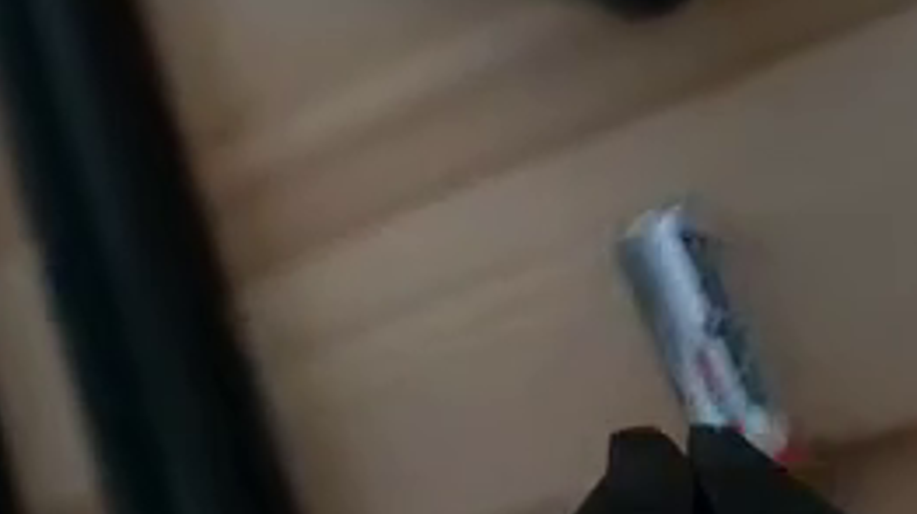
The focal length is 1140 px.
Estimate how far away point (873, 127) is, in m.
0.153
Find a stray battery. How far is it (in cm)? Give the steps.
Location: (694, 326)
Edge pixels: (659, 358), (743, 325)
Apparent size = √((743 - 659)² + (358 - 325)²) = 90 px
Real size ≈ 1.2 cm
Depth = focal length · real size / apparent size = 1140 · 1.2 / 90 = 15.2 cm
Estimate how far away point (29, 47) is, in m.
0.184
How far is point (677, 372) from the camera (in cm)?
15.6
